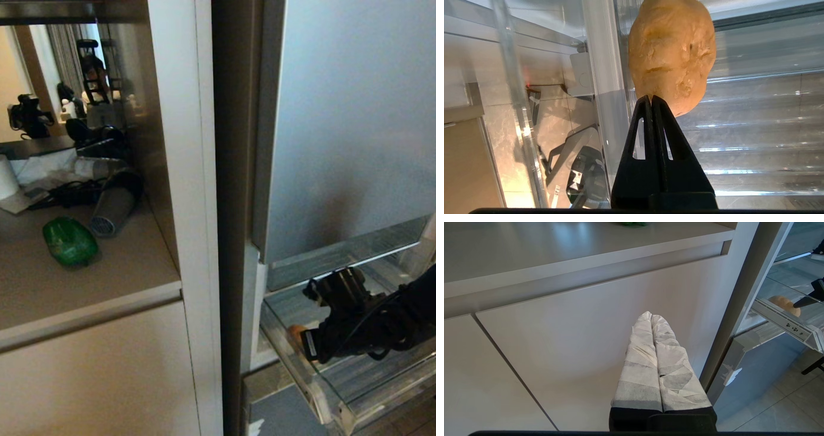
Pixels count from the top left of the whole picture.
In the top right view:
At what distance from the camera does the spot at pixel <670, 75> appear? 11.7 centimetres
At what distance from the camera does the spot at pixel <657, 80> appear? 11.8 centimetres
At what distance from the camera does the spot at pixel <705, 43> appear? 12.3 centimetres
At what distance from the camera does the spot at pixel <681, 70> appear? 11.9 centimetres
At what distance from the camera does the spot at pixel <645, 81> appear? 12.3 centimetres
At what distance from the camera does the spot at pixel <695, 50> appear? 12.2 centimetres
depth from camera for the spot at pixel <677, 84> 12.0 centimetres
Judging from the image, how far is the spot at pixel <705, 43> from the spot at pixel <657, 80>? 4.1 centimetres
